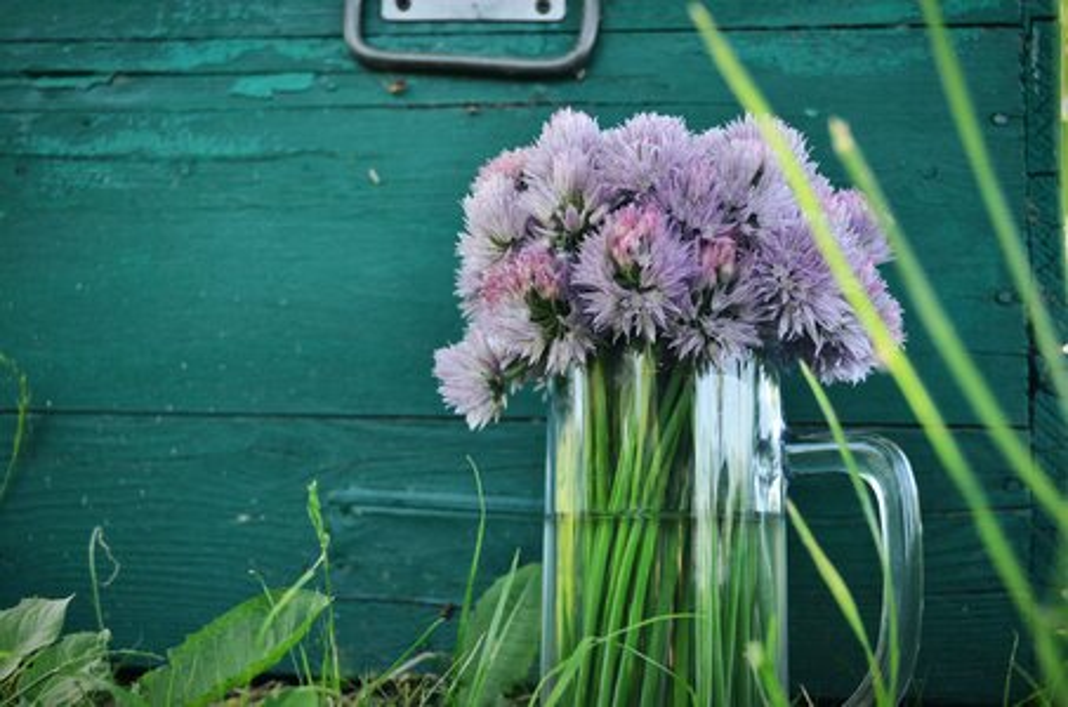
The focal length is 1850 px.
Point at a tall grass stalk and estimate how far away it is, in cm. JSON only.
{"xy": [948, 335], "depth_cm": 41.5}
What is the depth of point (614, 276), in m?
0.608
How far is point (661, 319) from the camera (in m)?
0.606
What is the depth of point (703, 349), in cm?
61.8
